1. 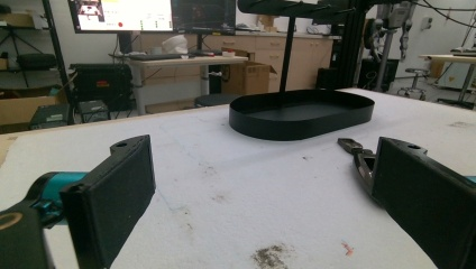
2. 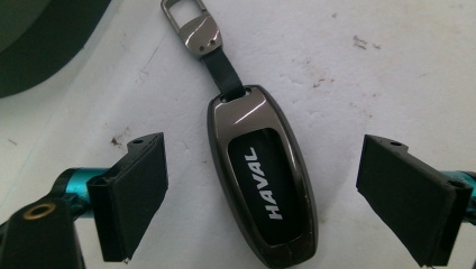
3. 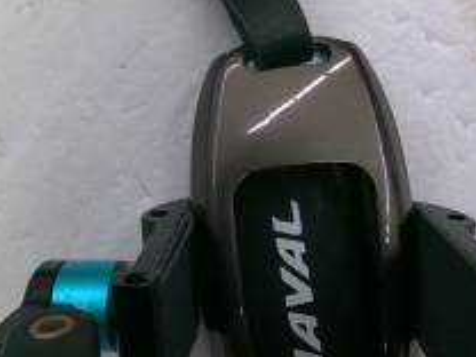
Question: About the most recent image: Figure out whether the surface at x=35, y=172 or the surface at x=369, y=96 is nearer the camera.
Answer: The surface at x=369, y=96.

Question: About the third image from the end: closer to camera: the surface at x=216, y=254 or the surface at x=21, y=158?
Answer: The surface at x=216, y=254.

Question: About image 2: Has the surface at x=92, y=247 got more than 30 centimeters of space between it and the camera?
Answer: No.

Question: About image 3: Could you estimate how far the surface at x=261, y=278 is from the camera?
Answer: About 8.1 centimeters.

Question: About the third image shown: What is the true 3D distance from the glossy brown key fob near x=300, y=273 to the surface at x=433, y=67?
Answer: About 5.6 centimeters.

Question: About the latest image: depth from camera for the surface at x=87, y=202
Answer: About 10.8 centimeters.

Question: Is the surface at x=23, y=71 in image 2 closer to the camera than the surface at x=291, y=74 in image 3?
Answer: No.

